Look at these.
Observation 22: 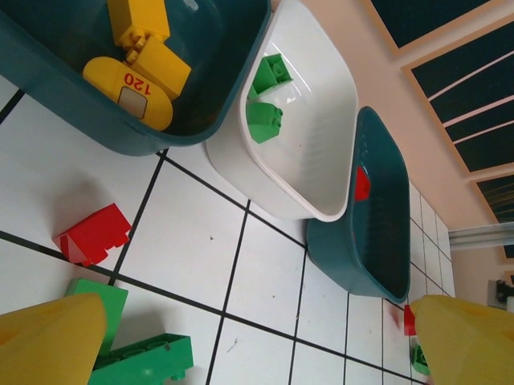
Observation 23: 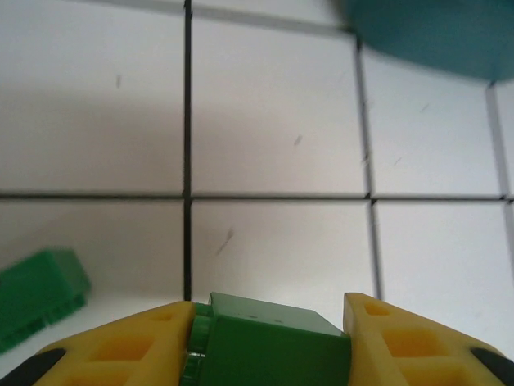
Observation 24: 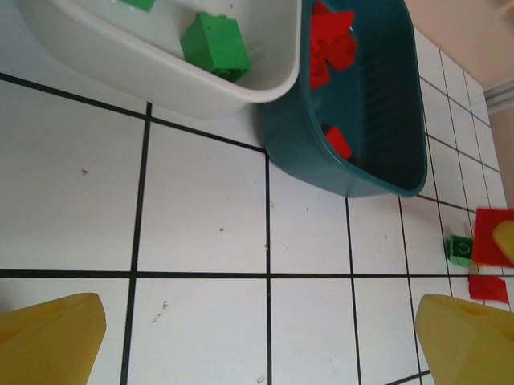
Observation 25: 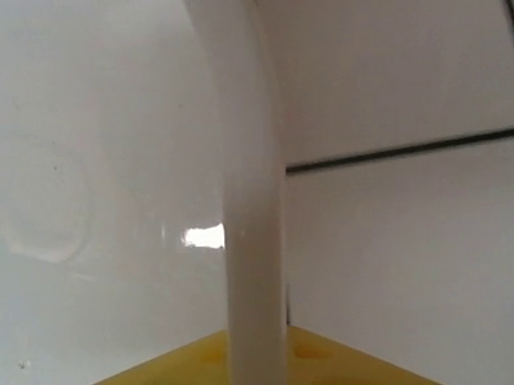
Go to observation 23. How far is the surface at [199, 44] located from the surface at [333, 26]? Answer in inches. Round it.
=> 3
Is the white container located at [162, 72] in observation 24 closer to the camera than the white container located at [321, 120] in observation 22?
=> yep
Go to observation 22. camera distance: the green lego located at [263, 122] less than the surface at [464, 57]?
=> yep
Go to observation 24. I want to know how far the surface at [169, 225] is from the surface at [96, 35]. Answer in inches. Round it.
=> 4
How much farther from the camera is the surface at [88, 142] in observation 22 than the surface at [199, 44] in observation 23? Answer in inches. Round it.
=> 2
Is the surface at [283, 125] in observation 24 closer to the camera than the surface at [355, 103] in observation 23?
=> nope
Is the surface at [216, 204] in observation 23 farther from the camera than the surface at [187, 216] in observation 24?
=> nope
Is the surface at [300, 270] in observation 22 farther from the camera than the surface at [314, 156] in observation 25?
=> yep
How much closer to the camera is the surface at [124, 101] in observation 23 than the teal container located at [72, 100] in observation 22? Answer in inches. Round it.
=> 1
